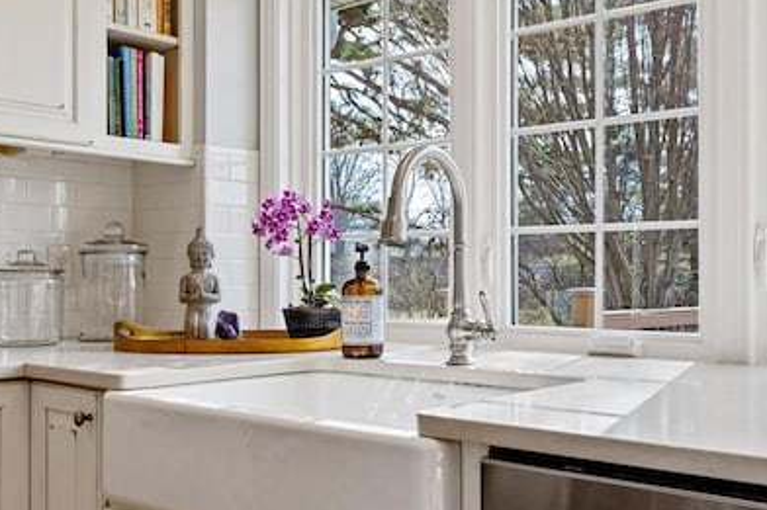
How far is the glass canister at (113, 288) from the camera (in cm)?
252.1
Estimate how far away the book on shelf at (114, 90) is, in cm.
245.3
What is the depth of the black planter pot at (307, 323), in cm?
221.9
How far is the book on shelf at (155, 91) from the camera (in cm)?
254.9
